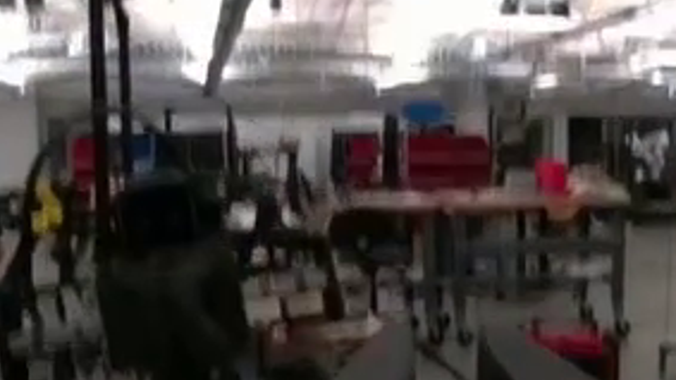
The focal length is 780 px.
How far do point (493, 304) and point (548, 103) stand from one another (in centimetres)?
132.6

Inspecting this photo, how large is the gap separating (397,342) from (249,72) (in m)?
4.760

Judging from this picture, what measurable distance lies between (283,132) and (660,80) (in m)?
2.390

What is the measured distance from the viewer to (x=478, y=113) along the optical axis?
16.196 feet

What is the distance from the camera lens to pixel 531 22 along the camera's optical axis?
487.5cm

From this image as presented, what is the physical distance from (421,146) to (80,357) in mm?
4395

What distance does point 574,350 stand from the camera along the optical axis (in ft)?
11.800

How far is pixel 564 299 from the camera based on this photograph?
4950mm

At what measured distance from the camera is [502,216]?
452.1cm

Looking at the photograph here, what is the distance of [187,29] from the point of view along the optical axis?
4.669 metres

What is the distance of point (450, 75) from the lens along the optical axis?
4.928 metres

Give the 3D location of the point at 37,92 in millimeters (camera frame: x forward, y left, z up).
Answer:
(4830, 1809, 584)

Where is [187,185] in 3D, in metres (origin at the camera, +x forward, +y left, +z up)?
(0.448, 0.085, 0.002)

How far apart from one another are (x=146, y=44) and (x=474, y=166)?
6.790ft

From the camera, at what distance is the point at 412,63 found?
489.8 centimetres

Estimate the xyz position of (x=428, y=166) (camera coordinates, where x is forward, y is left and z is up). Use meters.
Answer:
(4.746, -0.552, 0.140)

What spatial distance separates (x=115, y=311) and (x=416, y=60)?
4.629 meters

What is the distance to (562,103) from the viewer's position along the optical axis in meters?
4.965
